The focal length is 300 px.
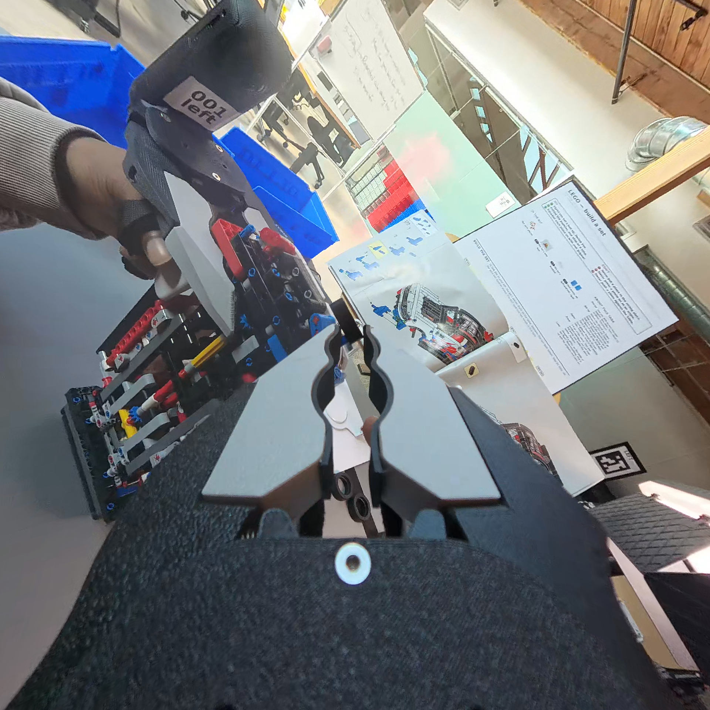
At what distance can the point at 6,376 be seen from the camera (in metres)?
0.260

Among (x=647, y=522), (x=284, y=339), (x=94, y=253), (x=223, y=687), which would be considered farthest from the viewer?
(x=94, y=253)

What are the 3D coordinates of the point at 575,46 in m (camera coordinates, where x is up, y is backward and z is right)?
(3.566, -3.442, 2.553)

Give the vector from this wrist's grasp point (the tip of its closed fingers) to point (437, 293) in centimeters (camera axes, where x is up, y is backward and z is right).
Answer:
(8.2, -31.5, 12.9)

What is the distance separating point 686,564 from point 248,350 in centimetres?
37.1

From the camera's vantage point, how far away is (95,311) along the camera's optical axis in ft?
1.128

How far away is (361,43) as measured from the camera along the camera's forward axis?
234.4 cm

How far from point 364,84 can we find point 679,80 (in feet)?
10.248

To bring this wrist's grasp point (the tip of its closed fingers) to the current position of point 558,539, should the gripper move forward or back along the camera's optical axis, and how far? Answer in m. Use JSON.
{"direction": "back", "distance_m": 0.096}

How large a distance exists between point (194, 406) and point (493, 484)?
0.602ft

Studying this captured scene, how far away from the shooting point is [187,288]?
182mm

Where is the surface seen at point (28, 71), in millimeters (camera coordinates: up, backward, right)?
(340, -357, -391)

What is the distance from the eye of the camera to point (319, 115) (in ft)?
11.508

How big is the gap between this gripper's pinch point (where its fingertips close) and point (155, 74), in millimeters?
206

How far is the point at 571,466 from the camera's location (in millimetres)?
444

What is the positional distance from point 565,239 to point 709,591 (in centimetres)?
46.3

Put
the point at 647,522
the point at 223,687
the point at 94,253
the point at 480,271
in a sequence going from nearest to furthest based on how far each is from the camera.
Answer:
the point at 223,687, the point at 647,522, the point at 94,253, the point at 480,271

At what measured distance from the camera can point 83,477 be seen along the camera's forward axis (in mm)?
259

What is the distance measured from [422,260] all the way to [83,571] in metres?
0.519

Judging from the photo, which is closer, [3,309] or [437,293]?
[3,309]

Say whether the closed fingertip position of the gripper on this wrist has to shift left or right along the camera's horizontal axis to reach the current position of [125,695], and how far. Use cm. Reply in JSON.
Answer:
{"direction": "left", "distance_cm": 2.9}

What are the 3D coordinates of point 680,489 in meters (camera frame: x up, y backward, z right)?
(-0.153, -0.340, 0.371)

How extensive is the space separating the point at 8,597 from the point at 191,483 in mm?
280

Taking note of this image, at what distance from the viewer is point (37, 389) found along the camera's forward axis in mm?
271

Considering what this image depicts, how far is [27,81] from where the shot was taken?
0.363 metres

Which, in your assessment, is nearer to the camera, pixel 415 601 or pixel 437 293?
pixel 415 601
